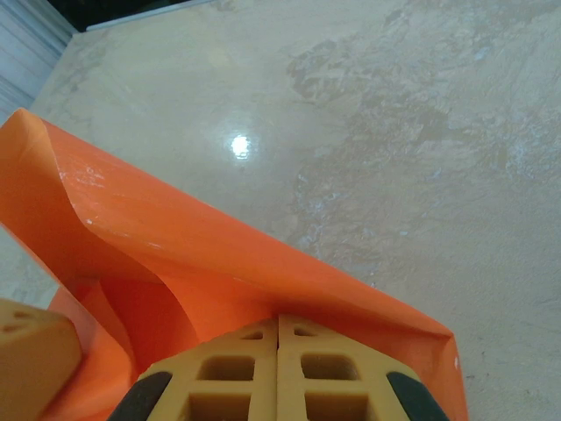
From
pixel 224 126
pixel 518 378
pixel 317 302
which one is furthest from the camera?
pixel 224 126

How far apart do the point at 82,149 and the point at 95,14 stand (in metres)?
0.677

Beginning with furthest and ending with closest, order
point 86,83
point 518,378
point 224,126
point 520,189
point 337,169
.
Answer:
point 86,83 > point 224,126 > point 337,169 > point 520,189 > point 518,378

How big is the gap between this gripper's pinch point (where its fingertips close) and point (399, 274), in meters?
0.164

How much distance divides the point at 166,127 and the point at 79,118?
0.174 metres

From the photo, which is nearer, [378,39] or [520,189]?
[520,189]

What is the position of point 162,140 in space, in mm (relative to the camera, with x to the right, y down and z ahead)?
(-131, -76, 390)

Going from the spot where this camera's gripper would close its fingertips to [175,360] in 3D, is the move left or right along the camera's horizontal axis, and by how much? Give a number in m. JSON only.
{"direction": "left", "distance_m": 0.021}

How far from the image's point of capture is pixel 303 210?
284 mm

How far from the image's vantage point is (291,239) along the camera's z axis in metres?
0.277

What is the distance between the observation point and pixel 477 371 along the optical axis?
0.645ft

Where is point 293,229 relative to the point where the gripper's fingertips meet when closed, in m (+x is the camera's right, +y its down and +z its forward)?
(0.011, -0.017, 0.186)

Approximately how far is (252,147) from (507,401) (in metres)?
0.266

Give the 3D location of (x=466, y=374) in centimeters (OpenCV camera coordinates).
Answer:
(10.9, 9.6, 19.8)

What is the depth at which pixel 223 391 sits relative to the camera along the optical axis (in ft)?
0.194

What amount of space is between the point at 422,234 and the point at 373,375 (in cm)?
19.7

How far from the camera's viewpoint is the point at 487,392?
0.191 metres

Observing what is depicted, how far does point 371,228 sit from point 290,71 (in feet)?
0.646

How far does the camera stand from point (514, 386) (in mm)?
188

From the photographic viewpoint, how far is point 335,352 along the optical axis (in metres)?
0.072

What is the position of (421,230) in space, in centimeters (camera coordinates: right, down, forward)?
(10.0, 1.5, 24.2)

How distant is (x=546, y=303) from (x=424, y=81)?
191 mm

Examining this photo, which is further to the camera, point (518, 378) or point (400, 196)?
point (400, 196)

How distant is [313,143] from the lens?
309mm

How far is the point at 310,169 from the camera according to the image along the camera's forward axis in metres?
0.298

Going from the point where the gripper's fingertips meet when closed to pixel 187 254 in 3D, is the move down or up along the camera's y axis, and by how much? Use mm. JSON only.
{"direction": "up", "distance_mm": 25}

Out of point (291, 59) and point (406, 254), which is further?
point (291, 59)
